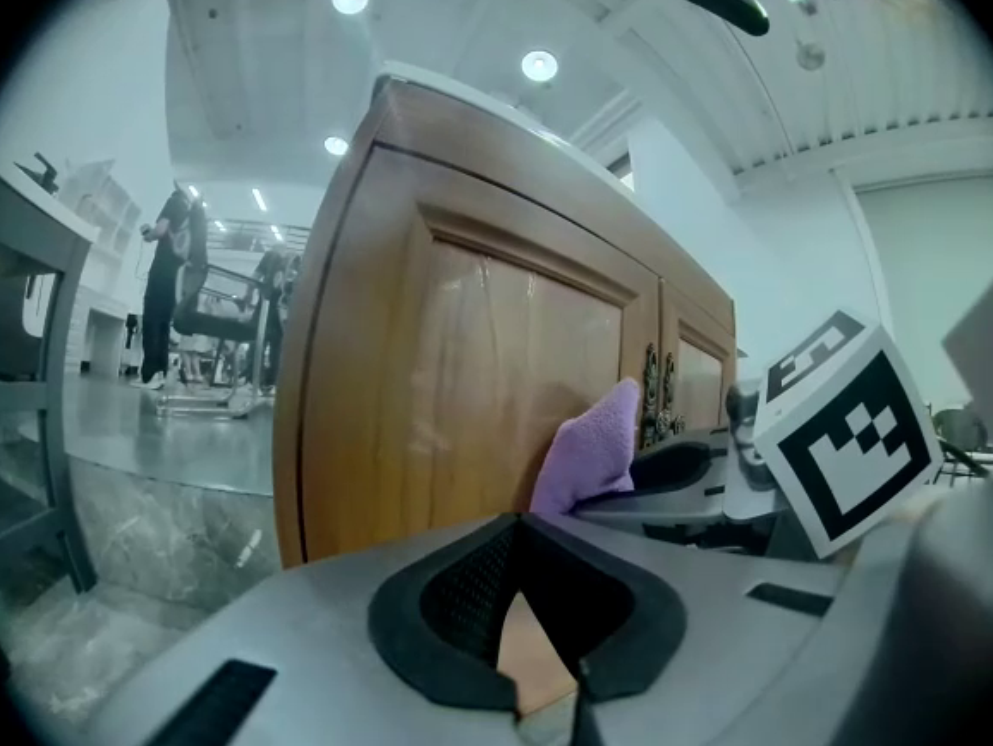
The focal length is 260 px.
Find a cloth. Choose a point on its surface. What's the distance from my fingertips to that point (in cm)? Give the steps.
Where the fingertips would meet: pixel (530, 507), depth ≈ 11.0 cm
Cloth: pixel (590, 447), depth ≈ 15.1 cm
Forward = object depth - fingertip depth = 15.1 - 11.0 = 4.1 cm
Right of the fingertips ≈ 3.9 cm
Down from the fingertips ≈ -1.7 cm
Distance = √(forward² + right² + down²) = √(4.1² + 3.9² + (-1.7)²) = 5.9 cm
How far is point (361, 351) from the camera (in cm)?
11.7
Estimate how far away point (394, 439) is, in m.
0.128
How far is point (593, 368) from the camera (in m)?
0.202
